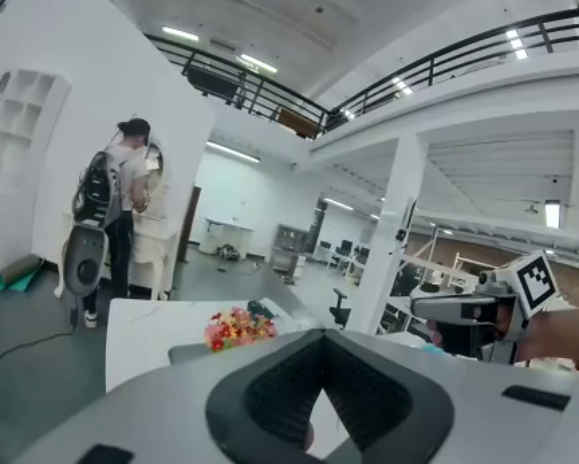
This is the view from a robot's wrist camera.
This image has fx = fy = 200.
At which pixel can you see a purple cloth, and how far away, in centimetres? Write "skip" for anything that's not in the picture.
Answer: skip
